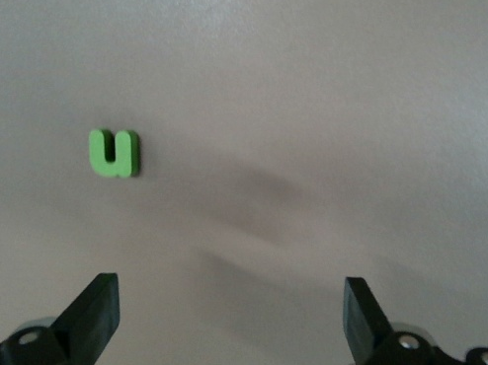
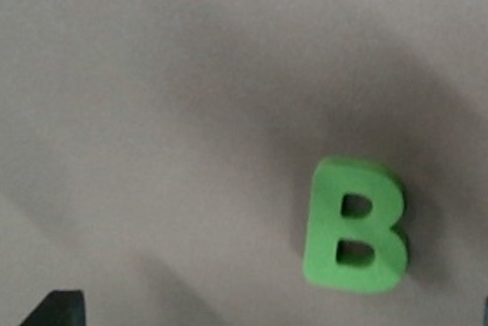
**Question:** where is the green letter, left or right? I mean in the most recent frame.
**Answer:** right

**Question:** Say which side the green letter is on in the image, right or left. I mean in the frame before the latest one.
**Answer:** left

